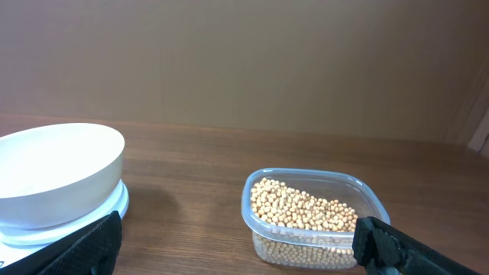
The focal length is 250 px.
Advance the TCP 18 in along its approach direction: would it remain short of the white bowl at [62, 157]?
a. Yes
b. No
b
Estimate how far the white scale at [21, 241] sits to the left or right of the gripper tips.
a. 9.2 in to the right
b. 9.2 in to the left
b
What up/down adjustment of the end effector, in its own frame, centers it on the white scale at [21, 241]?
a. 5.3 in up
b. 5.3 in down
b
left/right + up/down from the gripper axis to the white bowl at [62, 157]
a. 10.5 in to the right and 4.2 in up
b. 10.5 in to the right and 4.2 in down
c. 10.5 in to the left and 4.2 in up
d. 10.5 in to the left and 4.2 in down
d
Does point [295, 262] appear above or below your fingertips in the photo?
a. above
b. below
b
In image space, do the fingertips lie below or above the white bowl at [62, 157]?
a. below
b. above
a
